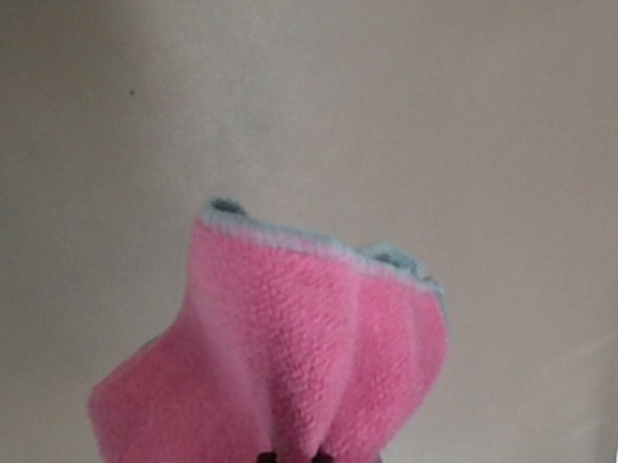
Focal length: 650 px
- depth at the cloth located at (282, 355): 15 cm
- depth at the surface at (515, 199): 57 cm
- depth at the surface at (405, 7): 43 cm
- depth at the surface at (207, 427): 17 cm
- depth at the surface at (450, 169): 52 cm
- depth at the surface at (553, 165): 57 cm
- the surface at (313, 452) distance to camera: 15 cm
